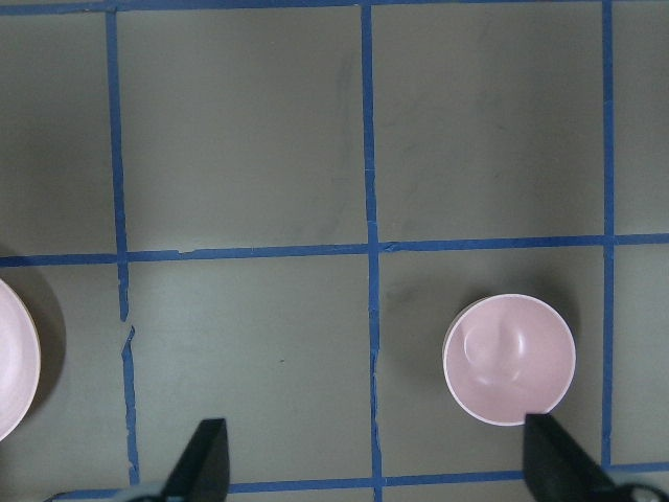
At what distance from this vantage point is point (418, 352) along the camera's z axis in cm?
48.3

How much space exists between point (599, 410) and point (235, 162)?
44.1 centimetres

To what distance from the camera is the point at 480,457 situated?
19.33 inches

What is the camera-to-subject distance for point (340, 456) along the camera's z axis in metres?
0.485

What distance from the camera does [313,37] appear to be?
0.461 metres

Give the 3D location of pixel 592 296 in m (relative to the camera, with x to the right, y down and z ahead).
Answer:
(0.257, 0.044, 0.485)

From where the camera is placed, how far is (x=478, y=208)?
1.561 feet

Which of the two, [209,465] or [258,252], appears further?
[258,252]

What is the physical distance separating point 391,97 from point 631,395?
386 millimetres

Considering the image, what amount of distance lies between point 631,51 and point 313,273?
0.379 m

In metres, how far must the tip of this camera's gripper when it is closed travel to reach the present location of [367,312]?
0.318

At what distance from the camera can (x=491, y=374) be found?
481 mm

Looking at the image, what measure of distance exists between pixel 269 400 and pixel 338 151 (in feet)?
0.831

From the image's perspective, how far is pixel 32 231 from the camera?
463 millimetres

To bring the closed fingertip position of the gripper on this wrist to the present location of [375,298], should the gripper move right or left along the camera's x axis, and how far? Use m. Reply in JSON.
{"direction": "right", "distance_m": 0.027}

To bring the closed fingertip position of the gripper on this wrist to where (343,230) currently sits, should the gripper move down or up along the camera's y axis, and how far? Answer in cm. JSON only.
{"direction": "up", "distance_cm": 7.9}

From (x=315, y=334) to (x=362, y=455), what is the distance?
0.433ft

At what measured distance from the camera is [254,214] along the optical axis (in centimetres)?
46.9

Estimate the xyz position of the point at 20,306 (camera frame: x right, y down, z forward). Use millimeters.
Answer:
(-288, 50, 441)

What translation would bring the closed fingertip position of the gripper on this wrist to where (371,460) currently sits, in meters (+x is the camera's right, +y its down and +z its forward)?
(0.024, 0.151, 0.326)

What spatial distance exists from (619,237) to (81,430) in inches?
22.26

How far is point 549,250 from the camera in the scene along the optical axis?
0.481 metres

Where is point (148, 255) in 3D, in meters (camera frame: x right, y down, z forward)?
(-0.180, 0.003, 0.468)

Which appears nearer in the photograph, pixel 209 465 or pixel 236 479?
pixel 209 465
